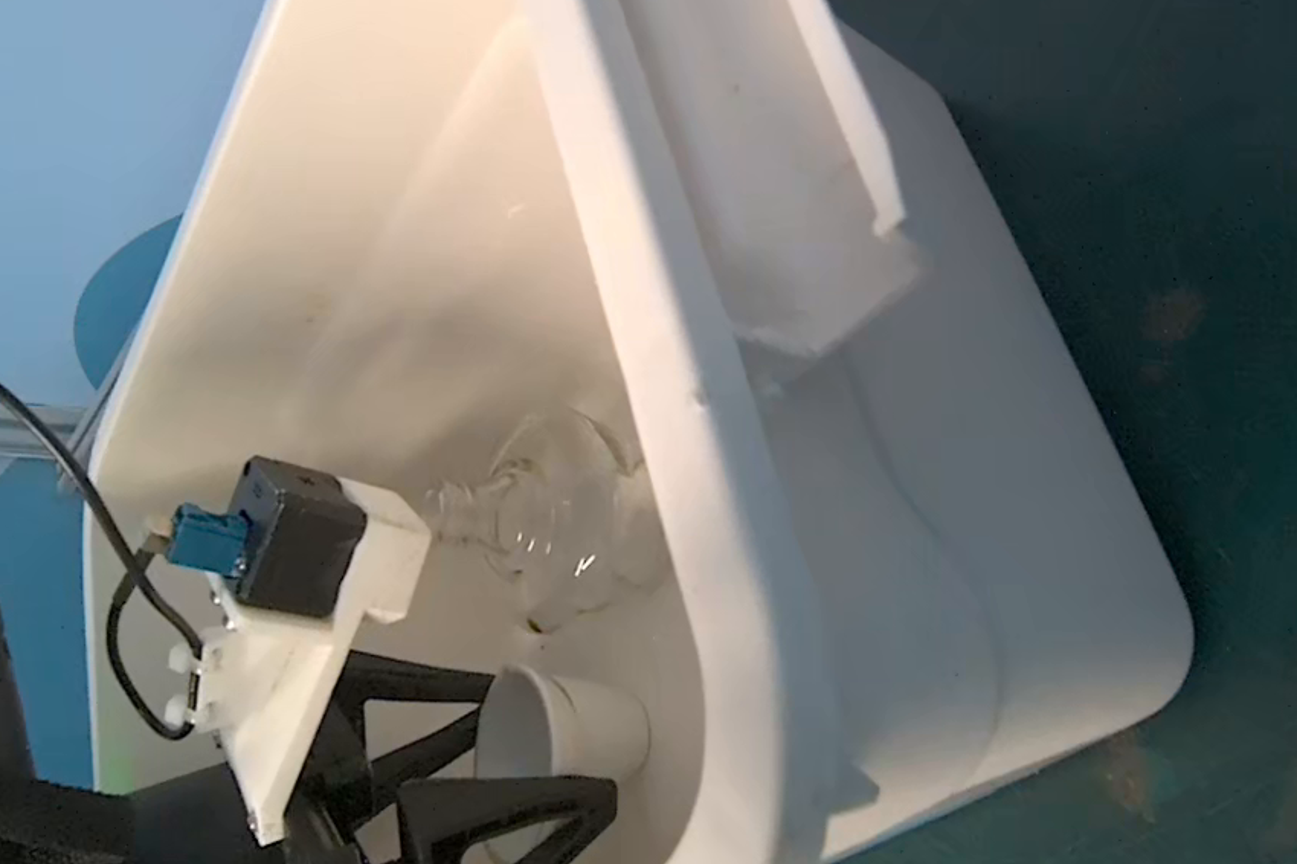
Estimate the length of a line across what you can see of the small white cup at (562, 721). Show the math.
Actual size ≈ 5.9 cm
Edge pixels: (478, 720), (648, 723)
Size in the image = √((648 − 478)² + (723 − 720)²) = 170 px
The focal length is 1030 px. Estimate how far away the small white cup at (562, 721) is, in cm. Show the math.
Depth = focal length × actual size / size in the image = 1030 × 5.9 / 170 = 35.7 cm
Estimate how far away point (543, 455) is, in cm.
41.0
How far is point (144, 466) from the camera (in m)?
0.389
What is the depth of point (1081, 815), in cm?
26.5
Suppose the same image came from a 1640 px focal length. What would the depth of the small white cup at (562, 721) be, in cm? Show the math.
Depth = focal length × actual size / size in the image = 1640 × 5.9 / 170 = 56.9 cm
